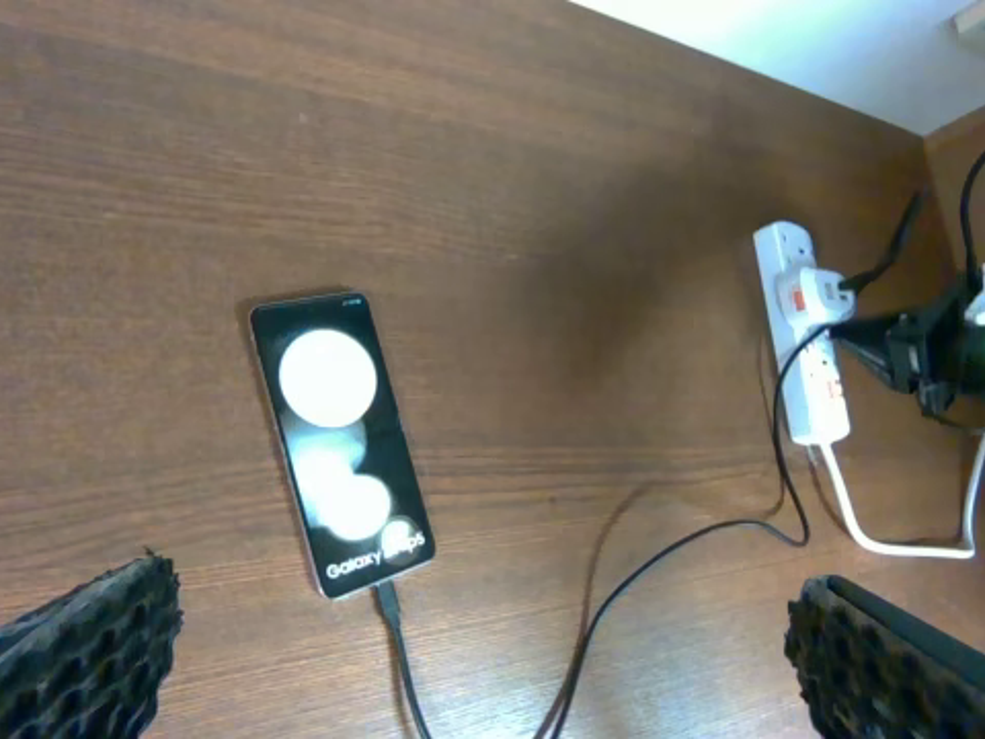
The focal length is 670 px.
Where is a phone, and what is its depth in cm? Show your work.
Position in the image: (353, 479)
Opposite edges: (305, 298), (380, 580)
Size in the image = sqrt((380 - 305)^2 + (580 - 298)^2) = 292 px
Real size ≈ 16.5 cm
Distance from the camera = focal length * real size / size in the image = 670 * 16.5 / 292 = 37.9 cm
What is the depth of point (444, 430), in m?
0.420
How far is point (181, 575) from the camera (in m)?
0.326
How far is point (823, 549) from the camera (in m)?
0.588
